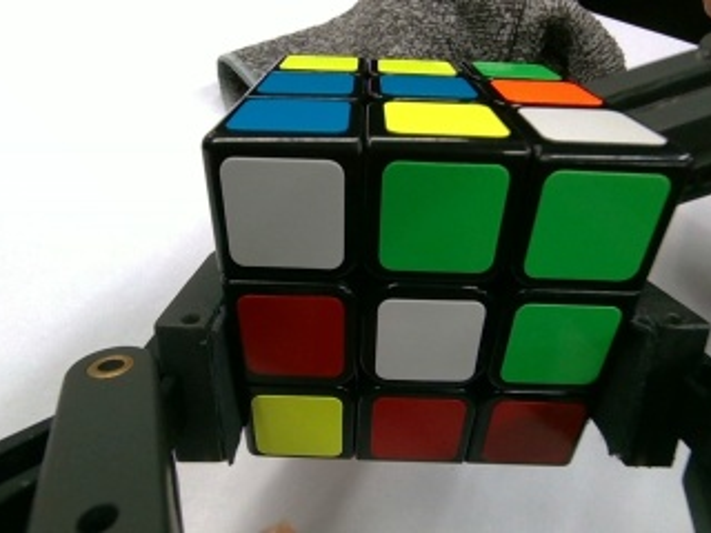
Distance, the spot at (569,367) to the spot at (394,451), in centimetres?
About 3.2cm
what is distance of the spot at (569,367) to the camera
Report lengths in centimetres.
About 6.9cm
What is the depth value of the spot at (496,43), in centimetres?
About 19.6cm
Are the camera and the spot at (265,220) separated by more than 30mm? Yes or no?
Yes
